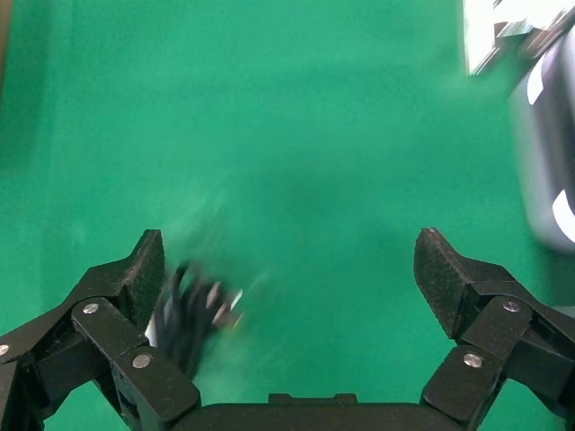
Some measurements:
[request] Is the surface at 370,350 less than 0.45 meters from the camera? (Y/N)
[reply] Y.
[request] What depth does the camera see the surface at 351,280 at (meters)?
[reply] The camera is 0.263 meters from the surface at 351,280.
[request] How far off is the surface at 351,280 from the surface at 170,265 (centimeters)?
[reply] Approximately 12.9 centimeters.
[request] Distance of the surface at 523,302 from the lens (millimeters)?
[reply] Estimated at 110 millimeters.
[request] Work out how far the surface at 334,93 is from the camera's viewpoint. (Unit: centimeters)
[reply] 28.0 centimeters, roughly.
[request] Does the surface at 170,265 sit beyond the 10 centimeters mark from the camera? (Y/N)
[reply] Y.
